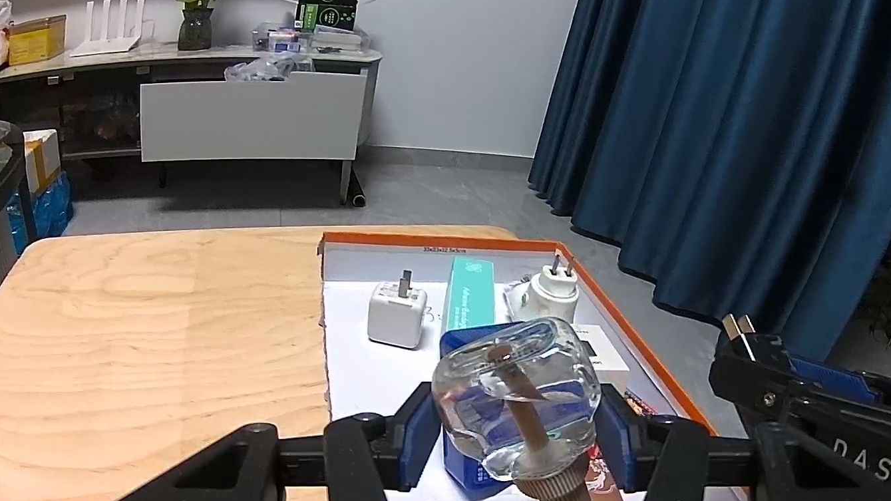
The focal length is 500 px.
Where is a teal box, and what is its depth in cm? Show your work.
Position in the image: (471, 295)
Endpoints: (448, 294), (494, 294)
Apparent size = 494 - 448 = 46 px
Physical size ≈ 3.2 cm
Distance = focal length · physical size / apparent size = 500 · 3.2 / 46 = 34.8 cm
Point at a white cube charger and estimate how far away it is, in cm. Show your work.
Position in the image: (397, 315)
Endpoints: (390, 345), (404, 270)
Apparent size = √((404 - 390)² + (345 - 270)²) = 76 px
Physical size ≈ 5.6 cm
Distance = focal length · physical size / apparent size = 500 · 5.6 / 76 = 36.8 cm
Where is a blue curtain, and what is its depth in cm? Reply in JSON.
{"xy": [752, 59], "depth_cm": 98.6}
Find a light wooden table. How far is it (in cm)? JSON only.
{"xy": [153, 346], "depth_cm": 28.6}
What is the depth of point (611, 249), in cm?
157.5
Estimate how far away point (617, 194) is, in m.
1.51
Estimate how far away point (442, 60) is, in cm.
159.7
